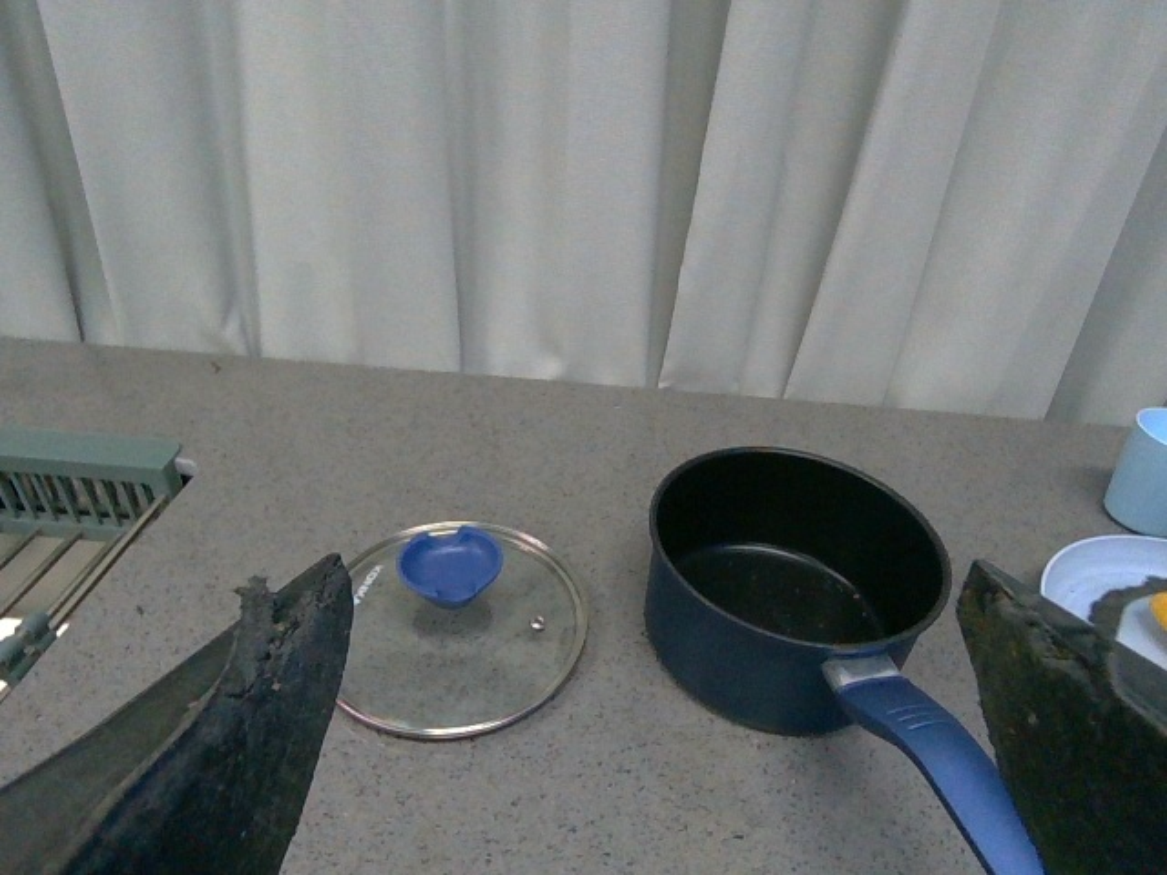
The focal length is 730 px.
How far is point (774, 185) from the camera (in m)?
0.608
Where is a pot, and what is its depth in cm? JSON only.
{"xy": [799, 582], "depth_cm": 50.0}
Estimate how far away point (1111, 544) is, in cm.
52.4
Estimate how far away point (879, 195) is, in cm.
59.5
